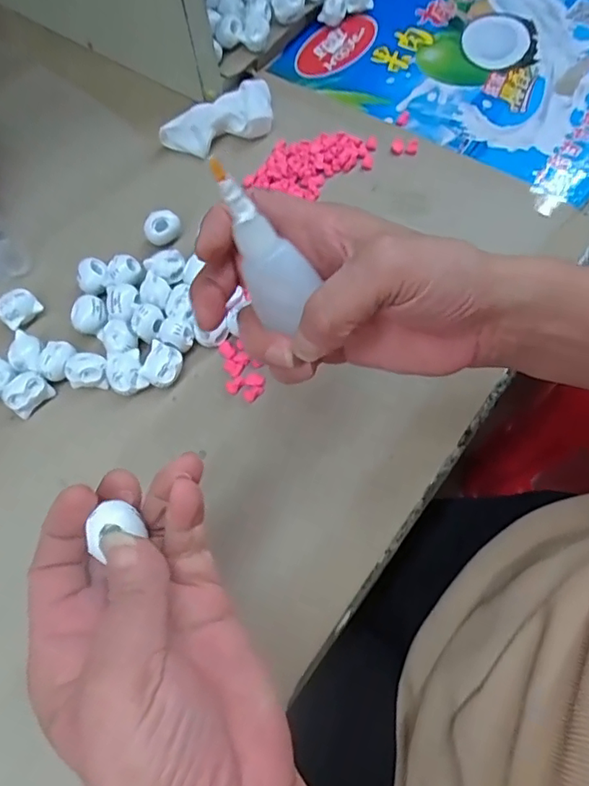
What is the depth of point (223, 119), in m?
0.413
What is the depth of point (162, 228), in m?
0.371
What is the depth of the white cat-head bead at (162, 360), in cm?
33.1
